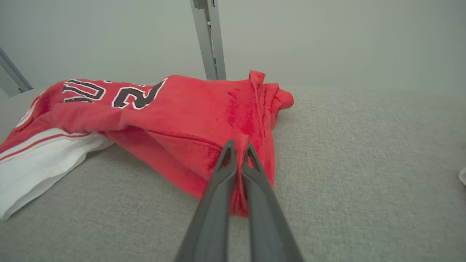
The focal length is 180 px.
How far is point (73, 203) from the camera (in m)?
0.171
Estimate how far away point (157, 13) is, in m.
0.552
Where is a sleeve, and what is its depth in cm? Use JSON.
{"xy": [36, 164], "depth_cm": 18.2}
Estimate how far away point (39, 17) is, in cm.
62.9
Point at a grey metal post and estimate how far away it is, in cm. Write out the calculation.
Location: (209, 40)
Opposite edges: (198, 40), (221, 38)
Size in pixels = sqrt((221 - 198)^2 + (40 - 38)^2) = 23 px
Real size: about 7.9 cm
Distance from the camera = focal length * real size / size in pixels = 180 * 7.9 / 23 = 61.8 cm
